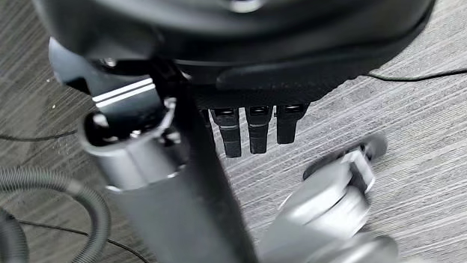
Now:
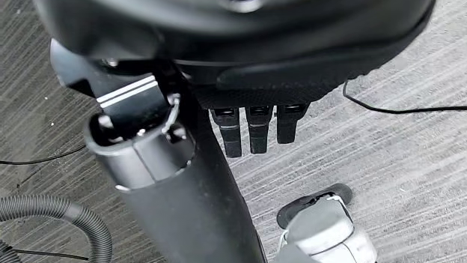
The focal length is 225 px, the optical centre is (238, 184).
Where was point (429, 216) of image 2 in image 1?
[419, 205]
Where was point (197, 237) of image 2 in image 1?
moved
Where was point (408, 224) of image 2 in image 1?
[398, 212]
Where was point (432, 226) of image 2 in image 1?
[421, 214]
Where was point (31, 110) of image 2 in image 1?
[32, 92]
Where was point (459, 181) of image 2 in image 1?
[448, 171]
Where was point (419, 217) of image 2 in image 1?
[409, 205]
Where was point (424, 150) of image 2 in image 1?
[416, 140]
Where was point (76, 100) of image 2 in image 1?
hidden
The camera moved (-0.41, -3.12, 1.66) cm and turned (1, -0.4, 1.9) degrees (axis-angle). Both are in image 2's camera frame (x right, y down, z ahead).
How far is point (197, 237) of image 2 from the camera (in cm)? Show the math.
In image 1: it moved, so can't triangulate
Depth ≈ 6.9 cm
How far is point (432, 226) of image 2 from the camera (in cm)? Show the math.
In image 1: (421, 214)
Lens distortion: small
Without the rotation = (421, 214) rotated by (-1, 0.4, -1.9) degrees = (425, 212)
Disparity in y = 212 − 226 = -14 px
Pixels from centre = 212 − 184 = 28 px
Depth = (focal length × move down − pixels from centre × move ahead) ÷ disparity = (225 × (-3.12) − 28 × 1.66) ÷ (-14) = (-702 − 46.48) ÷ (-14) = -748.48 ÷ (-14) = 53.5 cm
